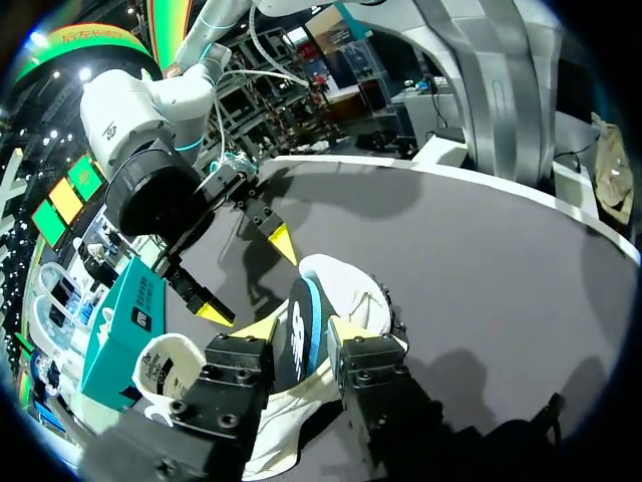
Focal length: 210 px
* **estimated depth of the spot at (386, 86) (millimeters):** 1505
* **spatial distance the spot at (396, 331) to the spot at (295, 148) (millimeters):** 3052
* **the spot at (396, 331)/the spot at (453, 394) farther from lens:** spot at (396, 331)
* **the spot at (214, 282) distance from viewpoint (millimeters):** 412
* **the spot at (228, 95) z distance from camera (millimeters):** 1769
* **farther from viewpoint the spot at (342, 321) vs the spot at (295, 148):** spot at (295, 148)
